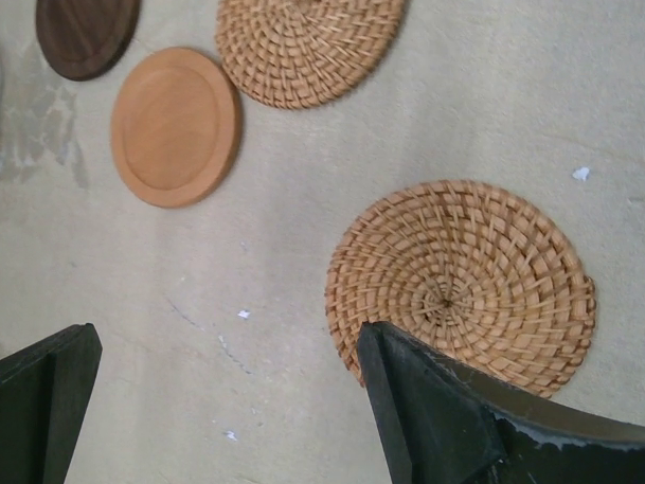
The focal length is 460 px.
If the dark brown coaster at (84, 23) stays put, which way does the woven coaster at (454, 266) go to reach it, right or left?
Left
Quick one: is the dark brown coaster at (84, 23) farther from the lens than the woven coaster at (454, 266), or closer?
Farther
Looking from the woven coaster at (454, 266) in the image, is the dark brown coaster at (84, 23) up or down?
Up
